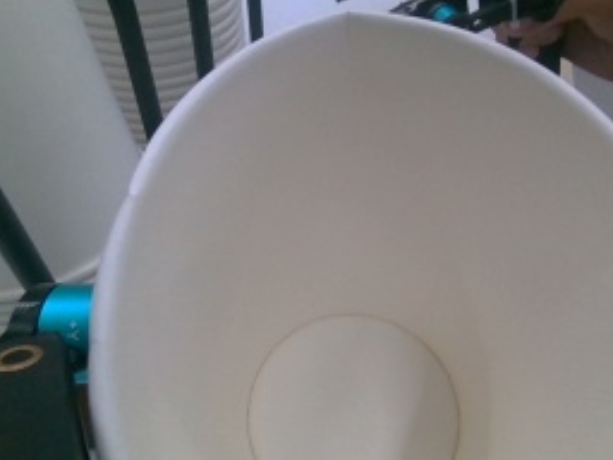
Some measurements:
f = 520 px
the surface at (80, 312)–the surface at (511, 99) distance: 3.0 in
the surface at (183, 180)–the surface at (288, 391) distance: 2.7 in
the surface at (120, 360)–the surface at (319, 293) distance: 2.7 in
viewer distance to the surface at (288, 391): 5.1 in
